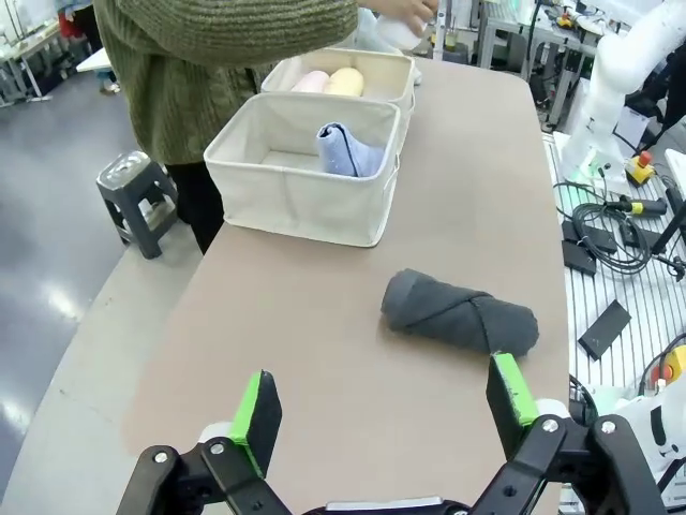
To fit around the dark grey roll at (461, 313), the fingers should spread 0.076 metres.
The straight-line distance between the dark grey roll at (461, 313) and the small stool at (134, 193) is 1.556 metres.
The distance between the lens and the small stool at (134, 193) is 1.543 metres.
